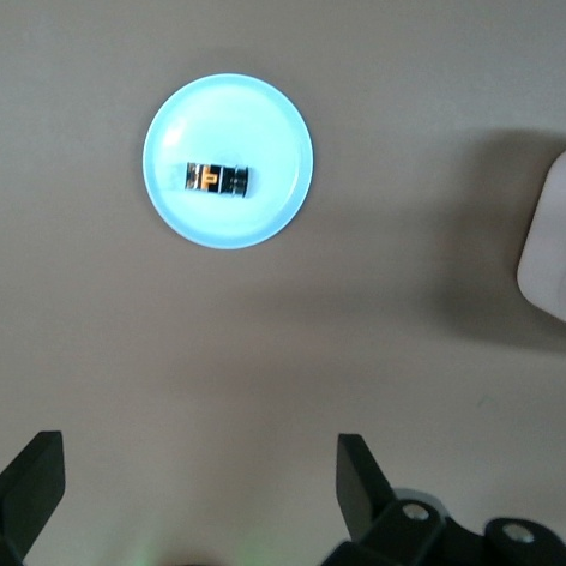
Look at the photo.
[request] whats the distance to the blue plate @ <227, 119> from the gripper fingers
No need to be exact.
[reply] About 42 centimeters from the blue plate @ <227, 119>.
